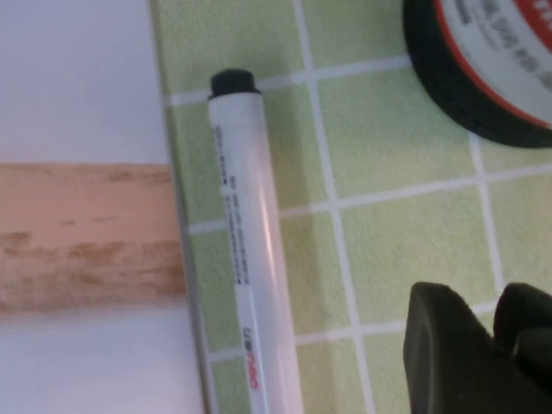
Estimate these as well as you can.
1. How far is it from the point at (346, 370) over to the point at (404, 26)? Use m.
About 0.11 meters.
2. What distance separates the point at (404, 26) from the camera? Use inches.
About 7 inches.
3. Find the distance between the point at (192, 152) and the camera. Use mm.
About 166 millimeters.
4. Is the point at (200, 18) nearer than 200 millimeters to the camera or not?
Yes.
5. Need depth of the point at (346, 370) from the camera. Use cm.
About 17 centimeters.
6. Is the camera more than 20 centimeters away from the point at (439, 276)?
No.
